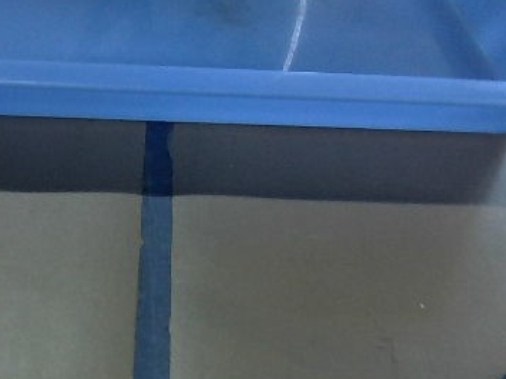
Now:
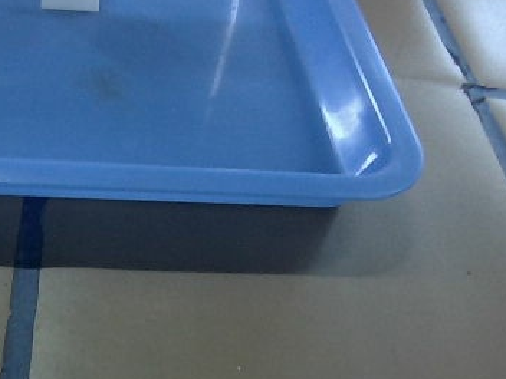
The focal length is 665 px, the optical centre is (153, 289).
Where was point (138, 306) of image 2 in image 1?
[291, 236]
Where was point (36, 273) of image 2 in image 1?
[168, 201]
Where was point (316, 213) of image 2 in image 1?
[487, 140]
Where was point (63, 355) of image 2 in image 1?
[209, 287]
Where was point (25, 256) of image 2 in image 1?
[153, 183]
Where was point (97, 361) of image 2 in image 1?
[249, 294]
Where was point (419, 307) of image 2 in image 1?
out of view
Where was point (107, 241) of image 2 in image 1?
[245, 168]
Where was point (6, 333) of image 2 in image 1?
[139, 263]
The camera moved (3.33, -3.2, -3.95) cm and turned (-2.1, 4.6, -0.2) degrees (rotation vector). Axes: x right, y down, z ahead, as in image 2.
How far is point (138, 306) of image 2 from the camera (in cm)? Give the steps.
In image 1: (291, 236)
Lens distortion: small
With the camera's turn undone = (291, 236) rotated by (2.1, -4.6, 0.2) degrees = (237, 213)
Parallax in x = 237 - 138 = 99 px
Pixels from centre = 237 - 153 = 84 px
Depth = (focal length * move right - pixels from centre * move ahead) / parallax = (665 * 3.33 - 84 * (-3.95)) / 99 = (2214.45 - (-331.8)) / 99 = 2546.25 / 99 = 25.7 cm
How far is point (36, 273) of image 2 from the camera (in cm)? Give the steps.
In image 1: (168, 201)
Lens distortion: small
With the camera's turn undone = (168, 201) rotated by (2.1, -4.6, 0.2) degrees = (115, 176)
Parallax in y = 176 - 273 = -97 px
Pixels from centre = 176 - 289 = -113 px
Depth = (focal length * move down - pixels from centre * move ahead) / parallax = (665 * (-3.2) - (-113) * (-3.95)) / (-97) = (-2128 - 446.35) / (-97) = -2574.35 / (-97) = 26.5 cm
